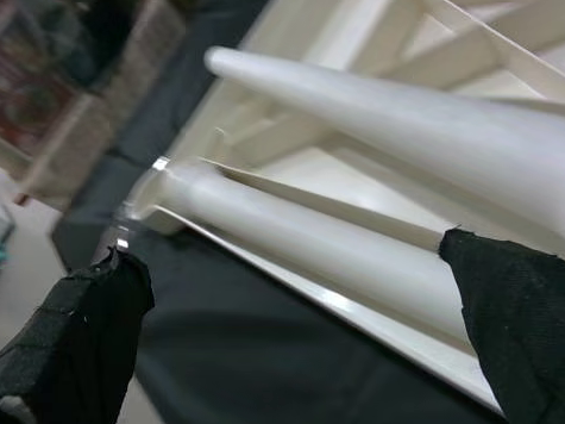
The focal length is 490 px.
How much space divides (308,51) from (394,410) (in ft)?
0.958

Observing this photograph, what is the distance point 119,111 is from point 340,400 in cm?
84.1

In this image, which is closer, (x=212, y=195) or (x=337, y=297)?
(x=337, y=297)

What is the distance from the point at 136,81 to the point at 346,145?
754 mm

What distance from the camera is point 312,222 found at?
256 mm

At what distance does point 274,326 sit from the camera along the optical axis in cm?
28.6

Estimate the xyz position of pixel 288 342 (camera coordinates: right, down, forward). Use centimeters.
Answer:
(0.3, 7.4, 27.3)

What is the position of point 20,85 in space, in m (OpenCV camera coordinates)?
(-0.484, -0.234, 0.872)

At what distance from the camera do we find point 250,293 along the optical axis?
31.5 centimetres

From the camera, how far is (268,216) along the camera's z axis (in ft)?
0.919

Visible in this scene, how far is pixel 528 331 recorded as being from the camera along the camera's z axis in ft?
0.248

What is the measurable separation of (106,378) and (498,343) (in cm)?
6.7

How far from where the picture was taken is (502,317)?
0.084 metres

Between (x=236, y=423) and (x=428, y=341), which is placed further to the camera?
(x=236, y=423)

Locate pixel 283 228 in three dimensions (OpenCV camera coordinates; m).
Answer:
(0.000, 0.009, 0.267)

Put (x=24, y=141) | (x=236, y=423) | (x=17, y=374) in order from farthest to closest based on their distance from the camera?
(x=24, y=141) → (x=236, y=423) → (x=17, y=374)

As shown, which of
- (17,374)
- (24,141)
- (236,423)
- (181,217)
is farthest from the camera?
(24,141)

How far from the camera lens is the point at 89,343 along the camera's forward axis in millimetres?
74

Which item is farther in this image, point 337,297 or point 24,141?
point 24,141

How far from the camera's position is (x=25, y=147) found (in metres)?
0.901

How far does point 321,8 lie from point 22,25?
69.3 cm

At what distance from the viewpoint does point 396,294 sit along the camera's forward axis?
20.4 centimetres

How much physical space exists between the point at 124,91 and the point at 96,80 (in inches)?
2.13
